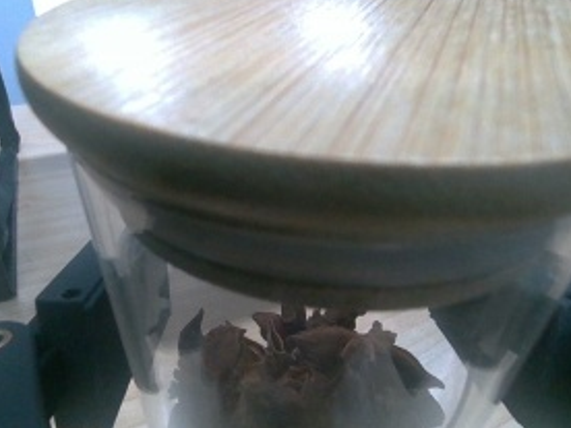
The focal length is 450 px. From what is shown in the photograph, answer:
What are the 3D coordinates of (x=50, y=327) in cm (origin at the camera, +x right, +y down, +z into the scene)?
(-3.7, 1.8, 6.9)

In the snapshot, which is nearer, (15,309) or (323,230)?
(323,230)

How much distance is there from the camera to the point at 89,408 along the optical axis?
7.3 centimetres

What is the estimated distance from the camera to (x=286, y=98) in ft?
0.156

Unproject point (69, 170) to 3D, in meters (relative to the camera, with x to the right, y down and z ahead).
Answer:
(-0.155, -0.031, 0.312)

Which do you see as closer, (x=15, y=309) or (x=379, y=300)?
(x=379, y=300)

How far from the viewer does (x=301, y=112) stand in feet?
0.147

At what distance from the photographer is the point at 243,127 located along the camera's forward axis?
1.64 inches

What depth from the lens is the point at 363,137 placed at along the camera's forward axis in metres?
0.041

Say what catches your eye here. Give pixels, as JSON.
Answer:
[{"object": "lid", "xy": [361, 67]}]

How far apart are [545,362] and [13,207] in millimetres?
289

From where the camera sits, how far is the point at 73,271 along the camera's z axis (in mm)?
77

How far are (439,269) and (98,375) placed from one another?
0.057 m

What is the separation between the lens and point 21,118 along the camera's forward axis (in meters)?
0.391

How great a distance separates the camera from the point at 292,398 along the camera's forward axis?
6.3 centimetres

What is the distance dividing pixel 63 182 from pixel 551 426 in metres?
0.300

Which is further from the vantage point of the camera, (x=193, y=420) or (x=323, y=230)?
(x=193, y=420)
